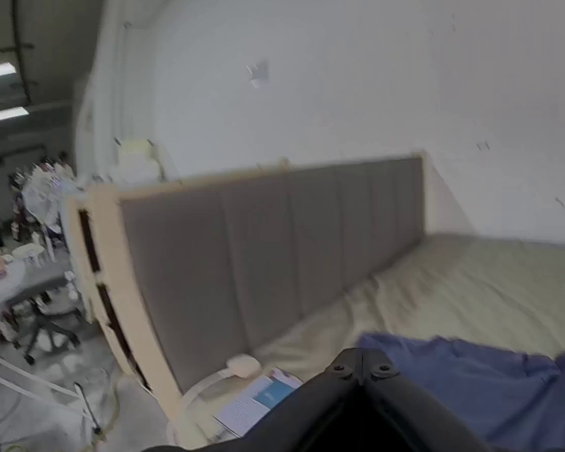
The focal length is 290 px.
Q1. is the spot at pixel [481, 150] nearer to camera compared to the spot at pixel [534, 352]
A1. Nope.

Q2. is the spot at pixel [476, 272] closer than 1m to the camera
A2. Yep.

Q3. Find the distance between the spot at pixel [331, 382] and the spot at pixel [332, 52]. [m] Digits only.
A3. 1.618

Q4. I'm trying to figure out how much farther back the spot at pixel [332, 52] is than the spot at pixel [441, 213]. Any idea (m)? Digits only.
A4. 0.221

